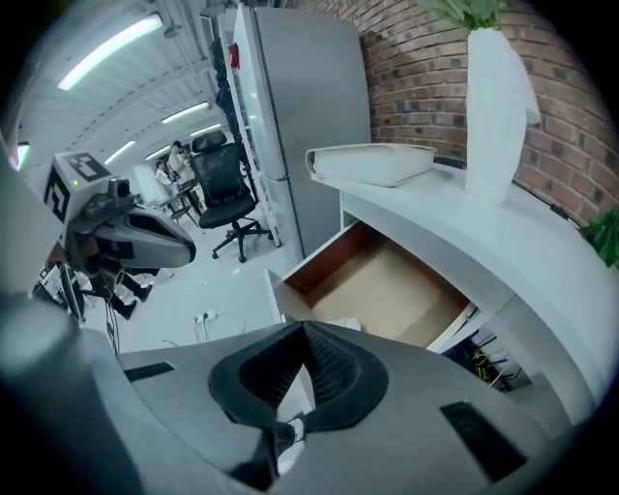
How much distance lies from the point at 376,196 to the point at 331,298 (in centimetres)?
29.3

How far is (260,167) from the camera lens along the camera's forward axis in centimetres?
89.3

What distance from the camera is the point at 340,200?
324 millimetres

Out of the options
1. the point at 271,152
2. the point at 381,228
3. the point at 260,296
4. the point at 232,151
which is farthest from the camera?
the point at 232,151

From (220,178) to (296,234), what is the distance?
1128 millimetres

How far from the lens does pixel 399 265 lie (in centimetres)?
32.5

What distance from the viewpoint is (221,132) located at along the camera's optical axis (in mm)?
1080

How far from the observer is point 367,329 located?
278mm

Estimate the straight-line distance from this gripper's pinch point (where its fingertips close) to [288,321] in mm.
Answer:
146

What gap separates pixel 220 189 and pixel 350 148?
1.557 meters

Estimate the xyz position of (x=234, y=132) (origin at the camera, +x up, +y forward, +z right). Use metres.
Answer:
(1.323, 1.338, -0.852)

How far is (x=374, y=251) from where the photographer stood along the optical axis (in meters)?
0.384

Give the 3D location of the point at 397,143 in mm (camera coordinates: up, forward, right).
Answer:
(524, 582, 453)

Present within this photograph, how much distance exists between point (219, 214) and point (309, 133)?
3.281ft

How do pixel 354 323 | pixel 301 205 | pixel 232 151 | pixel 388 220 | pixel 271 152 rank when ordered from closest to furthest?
pixel 388 220
pixel 354 323
pixel 271 152
pixel 301 205
pixel 232 151

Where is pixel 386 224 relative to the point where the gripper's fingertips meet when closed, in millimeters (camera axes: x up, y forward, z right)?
(89, 112, 133)

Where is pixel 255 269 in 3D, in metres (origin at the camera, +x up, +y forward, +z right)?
(-0.188, 1.195, -0.444)

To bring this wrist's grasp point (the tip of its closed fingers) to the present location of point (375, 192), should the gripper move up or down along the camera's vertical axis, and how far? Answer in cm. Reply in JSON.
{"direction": "up", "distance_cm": 11.4}

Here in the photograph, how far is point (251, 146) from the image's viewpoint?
2.915 ft

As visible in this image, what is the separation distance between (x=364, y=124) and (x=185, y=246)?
88.4 centimetres

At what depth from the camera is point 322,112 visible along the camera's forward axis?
500mm

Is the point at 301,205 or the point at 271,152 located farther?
the point at 301,205

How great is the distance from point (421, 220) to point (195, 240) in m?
2.407

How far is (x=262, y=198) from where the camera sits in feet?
3.664

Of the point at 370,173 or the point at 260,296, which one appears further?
the point at 260,296

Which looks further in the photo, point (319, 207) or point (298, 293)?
point (319, 207)

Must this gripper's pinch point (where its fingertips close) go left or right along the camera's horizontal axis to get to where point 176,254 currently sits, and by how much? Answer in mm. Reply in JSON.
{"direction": "left", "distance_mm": 127}
